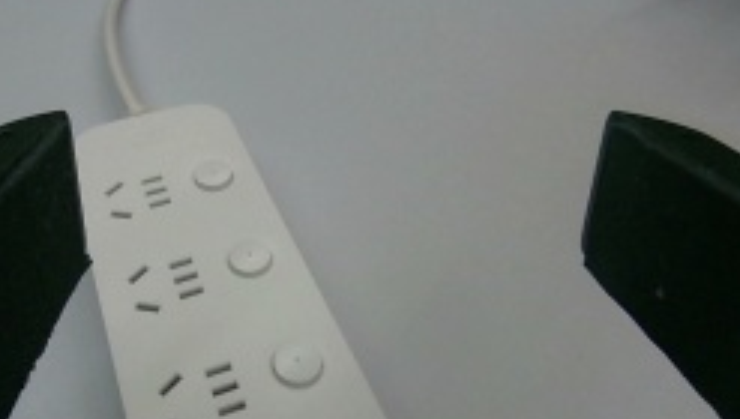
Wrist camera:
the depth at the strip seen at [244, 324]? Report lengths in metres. Approximately 0.202 metres.
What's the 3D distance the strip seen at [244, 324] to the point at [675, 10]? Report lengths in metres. Approximately 0.352 metres.
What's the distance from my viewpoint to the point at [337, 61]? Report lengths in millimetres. Approximately 357 millimetres.
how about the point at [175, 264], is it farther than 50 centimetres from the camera No.
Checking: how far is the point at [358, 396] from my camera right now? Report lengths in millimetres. Approximately 190 millimetres.
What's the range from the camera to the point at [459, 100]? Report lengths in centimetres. Approximately 34.0 centimetres.
